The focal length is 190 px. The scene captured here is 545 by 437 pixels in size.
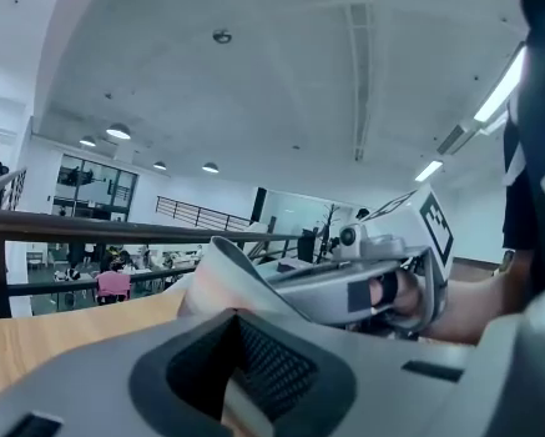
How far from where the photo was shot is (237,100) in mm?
3419

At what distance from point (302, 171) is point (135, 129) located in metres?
5.370

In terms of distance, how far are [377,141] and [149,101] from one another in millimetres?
5342

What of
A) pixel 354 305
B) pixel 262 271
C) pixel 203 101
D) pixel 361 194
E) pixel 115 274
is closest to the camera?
pixel 354 305

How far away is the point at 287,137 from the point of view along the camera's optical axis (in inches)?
186.14

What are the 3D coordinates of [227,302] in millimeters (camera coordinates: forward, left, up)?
(107, 26, -52)

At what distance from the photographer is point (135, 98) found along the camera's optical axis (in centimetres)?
315.4

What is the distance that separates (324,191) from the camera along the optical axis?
5311 millimetres

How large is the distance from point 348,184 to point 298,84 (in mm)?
3082

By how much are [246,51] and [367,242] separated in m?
3.264

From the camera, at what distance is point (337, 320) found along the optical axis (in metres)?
0.105

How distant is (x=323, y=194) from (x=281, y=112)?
253.4cm

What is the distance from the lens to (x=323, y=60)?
226.8cm

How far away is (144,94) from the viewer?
3064 mm

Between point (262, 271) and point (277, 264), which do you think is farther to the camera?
point (277, 264)

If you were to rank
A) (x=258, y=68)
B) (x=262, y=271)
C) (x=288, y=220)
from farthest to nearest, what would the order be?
(x=288, y=220) > (x=258, y=68) > (x=262, y=271)

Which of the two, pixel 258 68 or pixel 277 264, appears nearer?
pixel 277 264

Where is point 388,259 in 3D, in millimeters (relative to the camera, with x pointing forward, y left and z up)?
(135, -88, -30)

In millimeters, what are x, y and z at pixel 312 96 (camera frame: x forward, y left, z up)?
(3096, -793, 2173)

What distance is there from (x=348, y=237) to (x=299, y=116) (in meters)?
4.243

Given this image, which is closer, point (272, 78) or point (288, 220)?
point (272, 78)

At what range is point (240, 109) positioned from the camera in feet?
12.248

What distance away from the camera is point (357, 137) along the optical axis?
394.1 centimetres
